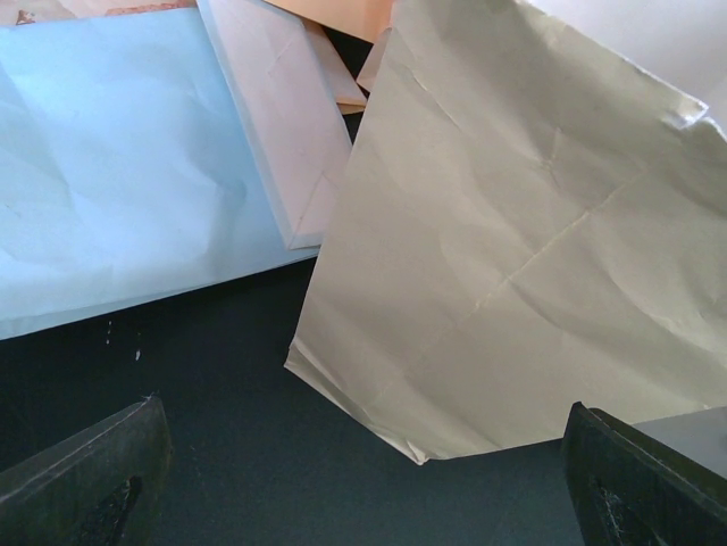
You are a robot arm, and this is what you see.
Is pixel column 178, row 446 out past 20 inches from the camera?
no
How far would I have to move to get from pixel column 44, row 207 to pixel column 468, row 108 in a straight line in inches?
10.2 inches
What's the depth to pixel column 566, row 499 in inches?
11.9 inches
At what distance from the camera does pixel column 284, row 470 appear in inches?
10.6 inches
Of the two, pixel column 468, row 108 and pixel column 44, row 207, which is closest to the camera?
pixel column 468, row 108
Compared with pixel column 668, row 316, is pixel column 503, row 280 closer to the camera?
no
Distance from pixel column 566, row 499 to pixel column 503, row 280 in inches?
10.0 inches
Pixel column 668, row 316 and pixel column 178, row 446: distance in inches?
10.1 inches
